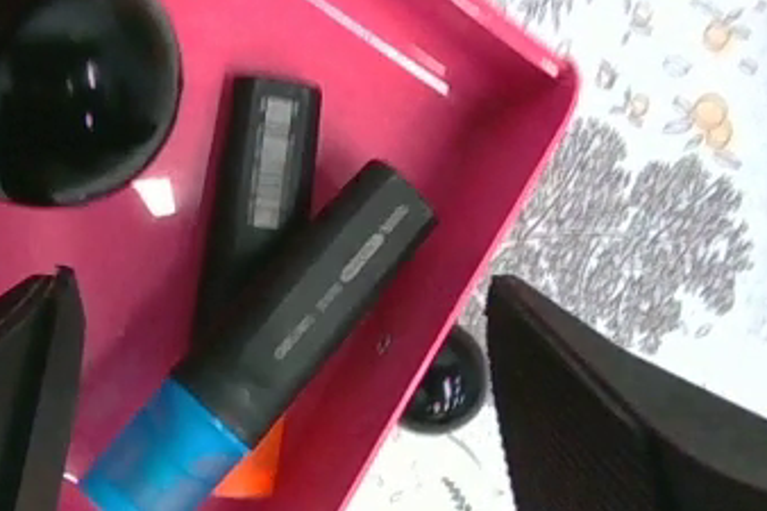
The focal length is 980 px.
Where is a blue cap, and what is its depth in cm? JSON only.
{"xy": [171, 457], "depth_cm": 22.4}
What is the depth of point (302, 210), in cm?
25.0
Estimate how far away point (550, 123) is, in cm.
24.5
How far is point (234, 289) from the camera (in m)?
0.24
